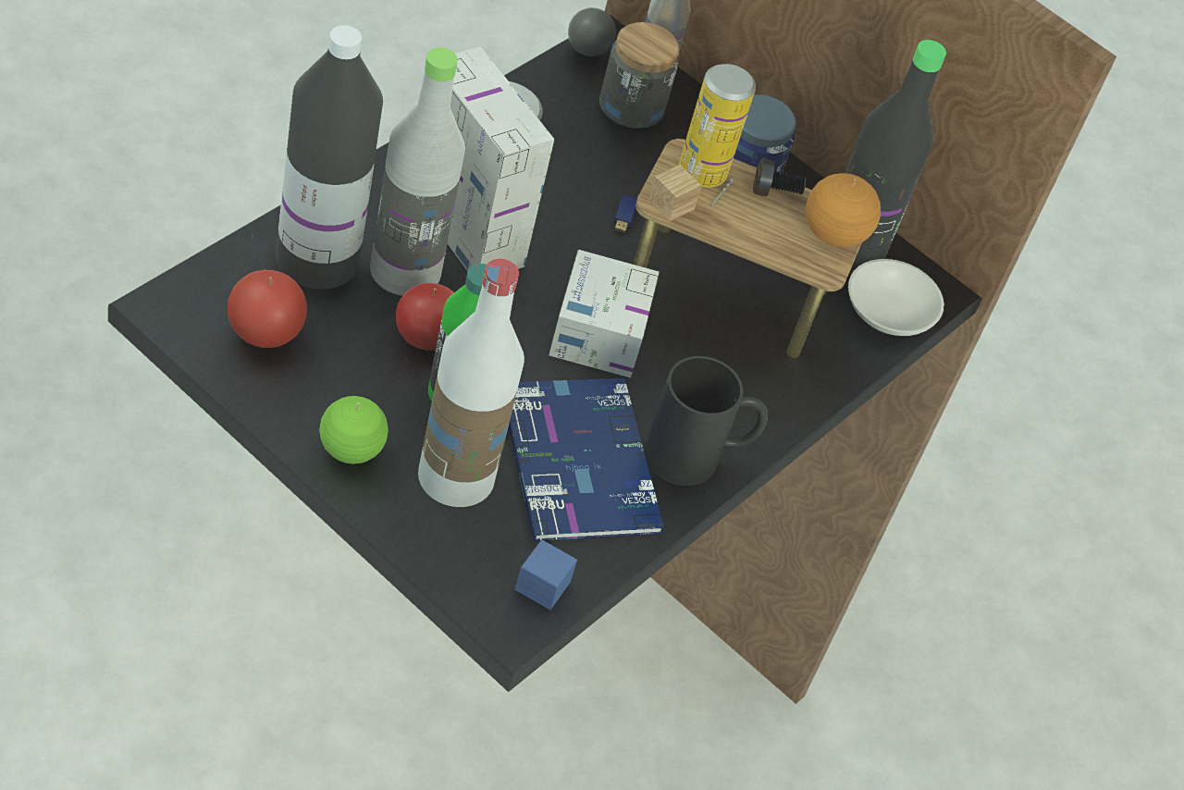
(1) Give the 3D distance separating the spot at pixel (19, 482) and the bottle at (896, 148).
A) 1.45 m B) 2.29 m C) 3.62 m D) 5.72 m
Solution: A) 1.45 m
(2) I want to know how far the ball at (591, 31) is from the camera.
A) 2.53 m B) 4.12 m C) 1.55 m
Solution: A) 2.53 m
(3) I need to know: is the bottle at (896, 148) nearer the camera than the spot at pixel (967, 376) is?
A) Yes B) No
Solution: A) Yes
